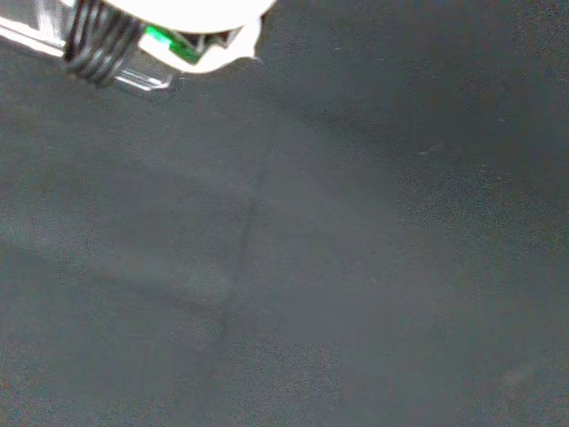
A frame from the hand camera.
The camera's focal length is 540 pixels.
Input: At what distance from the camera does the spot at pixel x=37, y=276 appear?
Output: About 30.5 cm
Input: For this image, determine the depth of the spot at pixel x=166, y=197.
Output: About 34.7 cm
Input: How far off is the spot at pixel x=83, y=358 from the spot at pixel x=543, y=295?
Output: About 32.4 cm
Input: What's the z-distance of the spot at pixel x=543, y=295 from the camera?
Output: About 41.1 cm
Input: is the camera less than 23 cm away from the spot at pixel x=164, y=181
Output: No
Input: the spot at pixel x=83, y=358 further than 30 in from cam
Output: No
